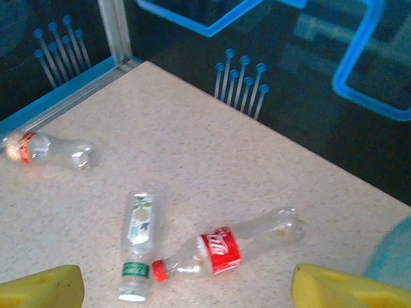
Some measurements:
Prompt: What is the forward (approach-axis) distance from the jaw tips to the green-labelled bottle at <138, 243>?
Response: approximately 0.255 m

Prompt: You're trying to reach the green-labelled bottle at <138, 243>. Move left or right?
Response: left

